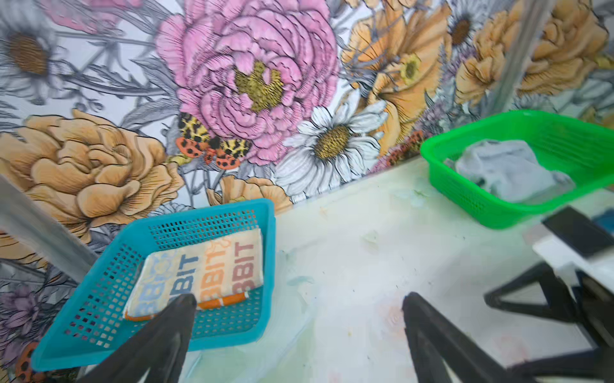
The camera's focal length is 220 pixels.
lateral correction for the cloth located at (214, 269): left
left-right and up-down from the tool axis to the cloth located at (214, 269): left: 171mm and down: 258mm
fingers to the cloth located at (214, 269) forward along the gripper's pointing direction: 265mm
